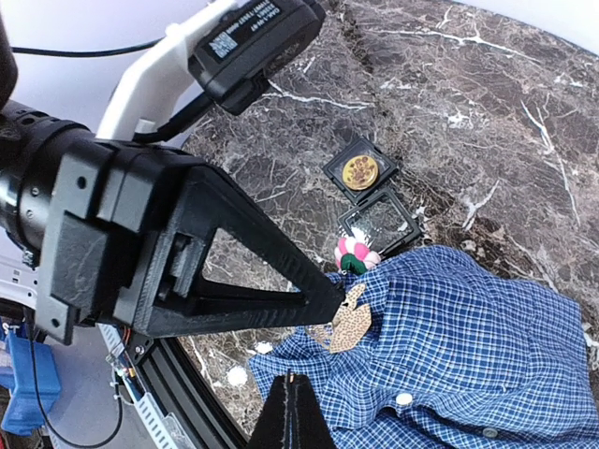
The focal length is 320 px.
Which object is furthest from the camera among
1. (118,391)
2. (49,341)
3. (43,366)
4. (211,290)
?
(49,341)

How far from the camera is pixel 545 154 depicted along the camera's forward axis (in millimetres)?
281

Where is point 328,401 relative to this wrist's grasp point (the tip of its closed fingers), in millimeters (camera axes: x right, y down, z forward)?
(27, 80, 120)

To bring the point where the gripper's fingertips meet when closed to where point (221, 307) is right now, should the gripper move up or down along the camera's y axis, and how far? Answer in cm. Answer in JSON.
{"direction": "up", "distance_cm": 1.9}

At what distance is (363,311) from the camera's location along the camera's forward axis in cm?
13.6

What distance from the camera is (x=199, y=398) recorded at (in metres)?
0.371

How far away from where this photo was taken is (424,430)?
0.646ft

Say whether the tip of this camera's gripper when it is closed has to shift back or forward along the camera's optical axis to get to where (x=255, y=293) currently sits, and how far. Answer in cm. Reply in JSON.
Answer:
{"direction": "forward", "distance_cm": 4.5}

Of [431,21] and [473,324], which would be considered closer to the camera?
[473,324]

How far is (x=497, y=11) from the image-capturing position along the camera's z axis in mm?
362

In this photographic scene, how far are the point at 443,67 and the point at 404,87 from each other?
67 millimetres

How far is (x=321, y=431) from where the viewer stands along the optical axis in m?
0.062

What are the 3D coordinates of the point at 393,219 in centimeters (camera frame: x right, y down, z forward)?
(11.3, -0.6, 34.3)

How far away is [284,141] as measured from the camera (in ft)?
1.493

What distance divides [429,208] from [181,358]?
0.380 m

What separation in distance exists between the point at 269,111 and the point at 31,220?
440 millimetres

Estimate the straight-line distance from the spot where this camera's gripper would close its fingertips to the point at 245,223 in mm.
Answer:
57

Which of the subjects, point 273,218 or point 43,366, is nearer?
point 273,218

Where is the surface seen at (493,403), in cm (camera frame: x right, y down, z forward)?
(13.6, 12.0, 16.2)

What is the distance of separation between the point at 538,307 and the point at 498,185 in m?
0.160

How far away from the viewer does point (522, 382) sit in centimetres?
15.5

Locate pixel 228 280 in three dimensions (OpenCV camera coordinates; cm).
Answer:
(-8.2, 7.3, 41.5)

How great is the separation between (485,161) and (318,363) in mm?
284

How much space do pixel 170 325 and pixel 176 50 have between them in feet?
0.325

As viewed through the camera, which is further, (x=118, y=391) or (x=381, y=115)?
(x=118, y=391)

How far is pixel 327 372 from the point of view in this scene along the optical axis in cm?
28.6

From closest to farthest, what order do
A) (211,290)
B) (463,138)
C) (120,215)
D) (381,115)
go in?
(120,215) < (211,290) < (463,138) < (381,115)
